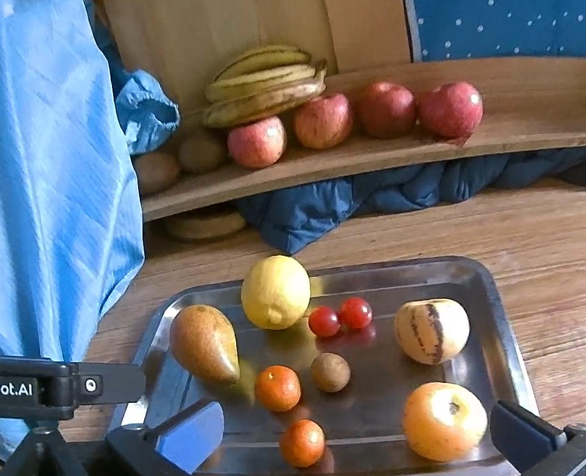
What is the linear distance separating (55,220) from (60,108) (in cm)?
12.7

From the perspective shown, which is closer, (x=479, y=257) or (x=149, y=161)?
(x=479, y=257)

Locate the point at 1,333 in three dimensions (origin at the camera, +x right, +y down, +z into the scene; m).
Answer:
(-0.285, 0.076, 0.318)

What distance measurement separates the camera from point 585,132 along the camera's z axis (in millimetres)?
386

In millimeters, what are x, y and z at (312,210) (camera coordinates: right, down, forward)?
(20, -30, 444)

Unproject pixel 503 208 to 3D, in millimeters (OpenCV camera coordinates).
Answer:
(228, -38, 413)

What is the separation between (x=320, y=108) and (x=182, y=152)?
0.175 m

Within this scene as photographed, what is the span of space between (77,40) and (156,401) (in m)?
0.416

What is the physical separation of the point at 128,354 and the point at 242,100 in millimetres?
280

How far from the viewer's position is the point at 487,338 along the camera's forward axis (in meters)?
0.276

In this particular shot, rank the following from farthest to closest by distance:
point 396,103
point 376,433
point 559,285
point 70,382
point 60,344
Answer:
1. point 396,103
2. point 60,344
3. point 559,285
4. point 376,433
5. point 70,382

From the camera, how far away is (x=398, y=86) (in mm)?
445

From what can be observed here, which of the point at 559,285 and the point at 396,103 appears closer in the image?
the point at 559,285

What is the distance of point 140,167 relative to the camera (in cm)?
47.7

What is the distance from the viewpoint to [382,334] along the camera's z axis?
0.314 metres

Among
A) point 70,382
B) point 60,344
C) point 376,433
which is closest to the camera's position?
point 70,382

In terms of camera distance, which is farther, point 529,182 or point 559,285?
point 529,182

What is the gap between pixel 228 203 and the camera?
1.654 feet

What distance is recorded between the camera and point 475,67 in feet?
1.493

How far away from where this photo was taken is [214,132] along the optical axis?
0.485m

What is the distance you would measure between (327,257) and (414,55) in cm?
28.1

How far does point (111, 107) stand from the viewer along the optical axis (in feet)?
1.433

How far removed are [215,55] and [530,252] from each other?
430 mm
